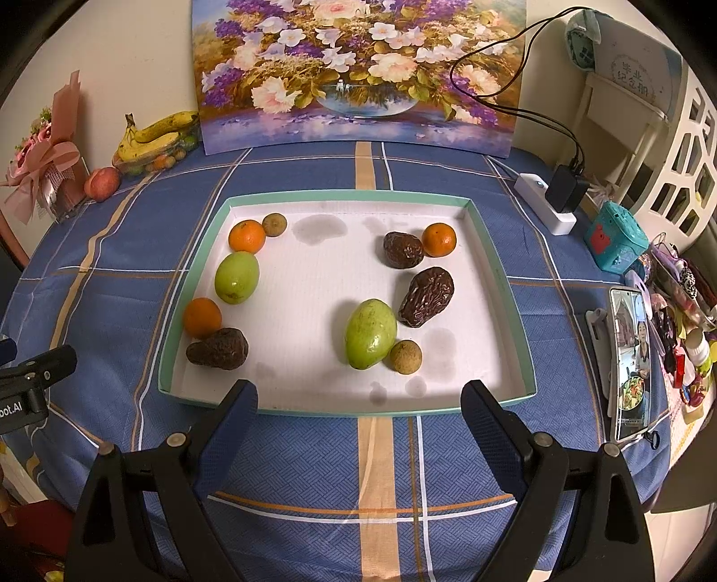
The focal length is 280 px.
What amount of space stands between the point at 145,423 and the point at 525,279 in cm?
40.9

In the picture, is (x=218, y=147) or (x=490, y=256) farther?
(x=218, y=147)

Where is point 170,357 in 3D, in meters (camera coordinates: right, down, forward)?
(-0.155, 0.042, 0.188)

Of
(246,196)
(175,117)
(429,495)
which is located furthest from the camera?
(175,117)

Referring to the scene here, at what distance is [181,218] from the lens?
0.311 m

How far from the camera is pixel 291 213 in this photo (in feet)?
1.003

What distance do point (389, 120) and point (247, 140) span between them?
258 mm

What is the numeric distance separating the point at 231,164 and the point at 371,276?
1.092 feet

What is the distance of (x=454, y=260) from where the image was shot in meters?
0.273

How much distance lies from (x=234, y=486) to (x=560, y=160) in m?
0.817

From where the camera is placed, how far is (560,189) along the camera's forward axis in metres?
0.280

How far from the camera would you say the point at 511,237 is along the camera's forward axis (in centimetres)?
29.9

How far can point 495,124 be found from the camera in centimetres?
37.6

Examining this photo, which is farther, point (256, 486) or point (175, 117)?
point (175, 117)

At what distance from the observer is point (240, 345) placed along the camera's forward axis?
195 mm

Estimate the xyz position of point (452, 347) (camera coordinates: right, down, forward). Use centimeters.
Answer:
(8.1, 3.4, 22.2)

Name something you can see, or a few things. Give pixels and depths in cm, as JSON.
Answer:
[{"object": "small brown fruit", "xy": [274, 224], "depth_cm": 27.1}, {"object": "green fruit", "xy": [237, 277], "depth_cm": 21.5}, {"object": "flower painting", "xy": [358, 75], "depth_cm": 33.3}, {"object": "power strip", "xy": [544, 202], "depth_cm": 31.4}, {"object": "dark wrinkled fruit", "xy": [217, 348], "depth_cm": 19.0}]

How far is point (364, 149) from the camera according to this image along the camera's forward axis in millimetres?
400
